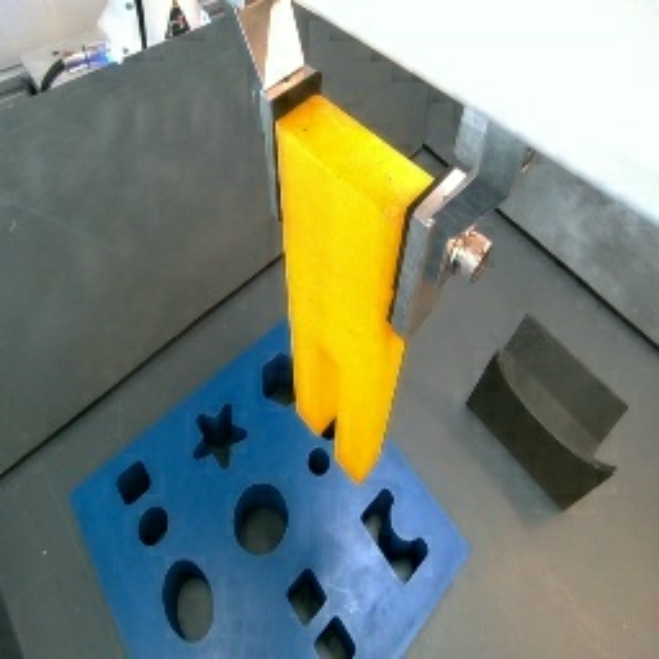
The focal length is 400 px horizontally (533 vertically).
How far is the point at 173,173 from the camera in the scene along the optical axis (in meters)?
0.420

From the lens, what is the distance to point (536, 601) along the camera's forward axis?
35.2 cm

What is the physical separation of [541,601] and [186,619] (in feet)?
1.000

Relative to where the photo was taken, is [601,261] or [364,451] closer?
[364,451]

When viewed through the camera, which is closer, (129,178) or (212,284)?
(129,178)

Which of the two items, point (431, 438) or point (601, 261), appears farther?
point (601, 261)

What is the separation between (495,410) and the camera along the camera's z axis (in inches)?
15.95

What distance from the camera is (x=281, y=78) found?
0.445 ft

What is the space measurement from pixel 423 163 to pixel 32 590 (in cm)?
60.6

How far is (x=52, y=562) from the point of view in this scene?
13.21 inches

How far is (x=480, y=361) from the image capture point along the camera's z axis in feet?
1.511

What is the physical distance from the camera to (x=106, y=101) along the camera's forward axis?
38.2 cm

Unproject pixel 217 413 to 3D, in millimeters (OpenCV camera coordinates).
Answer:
(-91, 53, 354)

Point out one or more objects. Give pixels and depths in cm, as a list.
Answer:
- blue board (117, 487): 31.9 cm

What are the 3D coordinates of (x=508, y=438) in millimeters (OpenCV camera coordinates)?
(189, 81, 407)

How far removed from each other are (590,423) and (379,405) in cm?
36.0

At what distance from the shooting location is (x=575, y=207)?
52.5 centimetres

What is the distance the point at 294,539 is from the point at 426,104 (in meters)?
0.528
